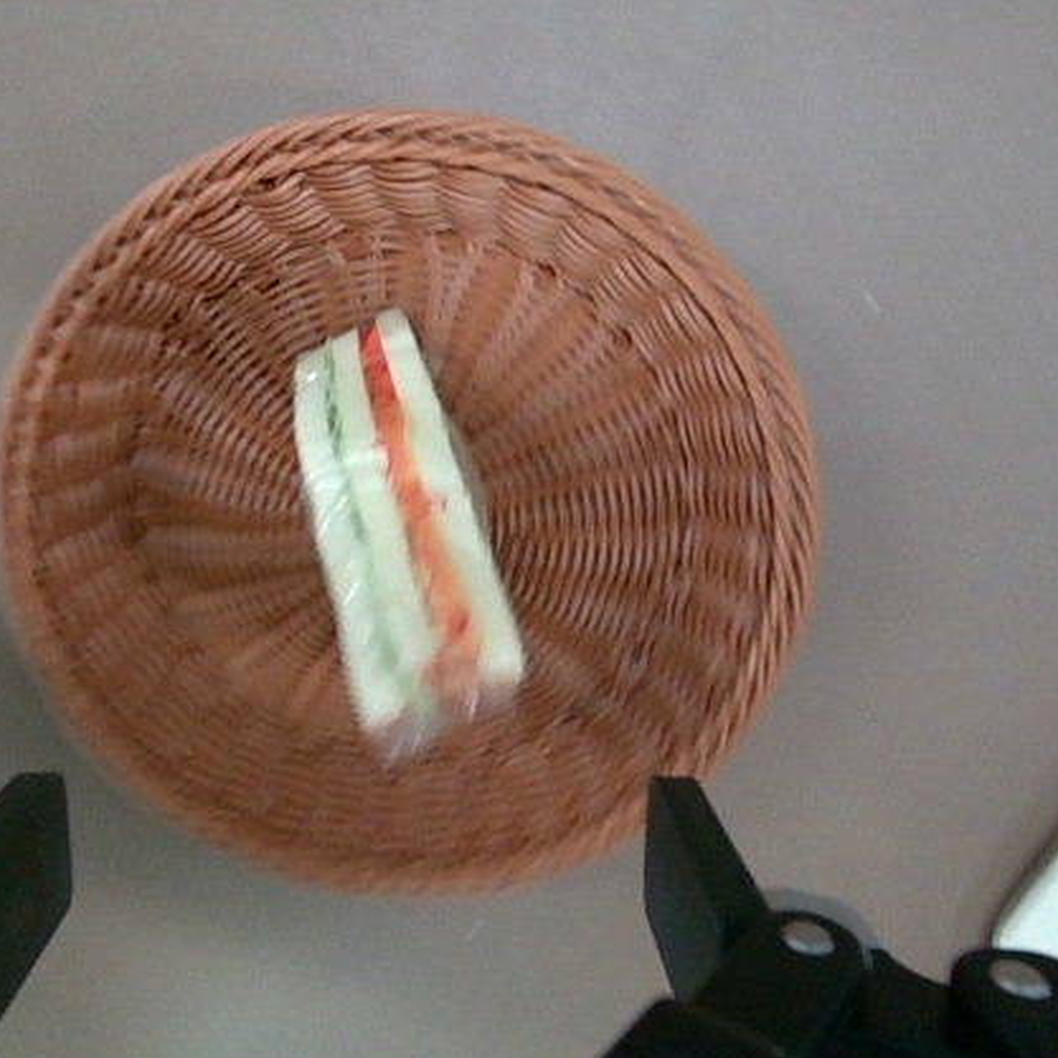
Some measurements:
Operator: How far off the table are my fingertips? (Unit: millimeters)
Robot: 241 millimetres
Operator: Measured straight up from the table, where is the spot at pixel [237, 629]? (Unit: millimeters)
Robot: 21 millimetres
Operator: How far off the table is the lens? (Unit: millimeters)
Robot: 382 millimetres
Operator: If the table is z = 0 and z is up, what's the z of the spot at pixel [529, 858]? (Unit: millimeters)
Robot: 56 millimetres
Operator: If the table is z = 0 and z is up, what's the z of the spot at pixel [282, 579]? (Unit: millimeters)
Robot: 24 millimetres
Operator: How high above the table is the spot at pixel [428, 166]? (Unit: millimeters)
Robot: 46 millimetres
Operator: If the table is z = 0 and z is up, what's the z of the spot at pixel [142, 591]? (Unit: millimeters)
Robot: 18 millimetres
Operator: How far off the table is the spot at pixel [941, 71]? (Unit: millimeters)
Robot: 0 millimetres
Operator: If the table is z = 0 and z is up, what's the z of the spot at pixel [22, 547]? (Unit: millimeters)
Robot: 57 millimetres
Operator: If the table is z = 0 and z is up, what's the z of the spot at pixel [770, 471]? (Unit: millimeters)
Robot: 51 millimetres
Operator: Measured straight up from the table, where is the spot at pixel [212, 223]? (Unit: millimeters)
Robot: 43 millimetres
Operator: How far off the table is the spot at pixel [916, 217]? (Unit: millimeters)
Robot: 0 millimetres
